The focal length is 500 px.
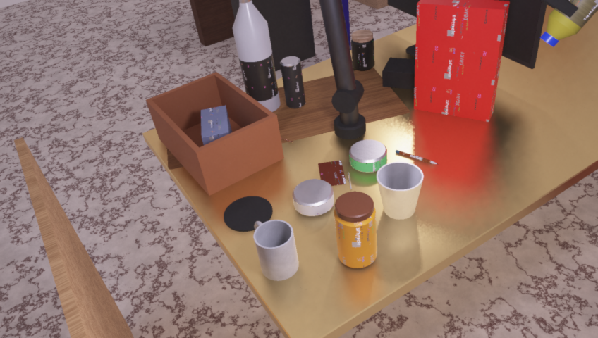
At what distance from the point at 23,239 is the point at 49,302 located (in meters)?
0.423

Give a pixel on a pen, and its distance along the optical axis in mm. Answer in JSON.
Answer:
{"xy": [415, 157], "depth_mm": 1117}

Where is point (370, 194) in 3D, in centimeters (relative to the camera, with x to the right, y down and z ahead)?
(15.1, 5.4, 104.6)

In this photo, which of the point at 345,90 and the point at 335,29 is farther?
the point at 345,90

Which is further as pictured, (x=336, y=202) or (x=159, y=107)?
(x=159, y=107)

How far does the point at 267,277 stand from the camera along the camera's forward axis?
0.902 m

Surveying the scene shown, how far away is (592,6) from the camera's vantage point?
84.3 centimetres

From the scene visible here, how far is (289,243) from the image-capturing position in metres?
0.855

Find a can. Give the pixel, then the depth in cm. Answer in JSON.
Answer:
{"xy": [313, 197], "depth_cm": 100.7}

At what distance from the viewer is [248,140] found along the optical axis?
1094 mm

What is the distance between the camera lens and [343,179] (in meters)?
1.095

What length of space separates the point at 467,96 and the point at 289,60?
449mm

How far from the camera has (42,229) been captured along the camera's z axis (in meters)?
0.919

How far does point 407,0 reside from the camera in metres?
1.556

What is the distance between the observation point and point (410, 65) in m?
1.362

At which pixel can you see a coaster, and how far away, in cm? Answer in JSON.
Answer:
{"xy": [247, 213], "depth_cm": 104.0}

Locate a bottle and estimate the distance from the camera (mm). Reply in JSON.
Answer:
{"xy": [256, 55], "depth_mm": 1244}

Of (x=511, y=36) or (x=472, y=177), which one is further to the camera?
(x=511, y=36)

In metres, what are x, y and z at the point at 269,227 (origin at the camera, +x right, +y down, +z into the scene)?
(-0.054, 0.105, 0.902)

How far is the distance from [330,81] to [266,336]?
0.832 meters

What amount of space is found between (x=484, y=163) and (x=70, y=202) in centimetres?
187.1
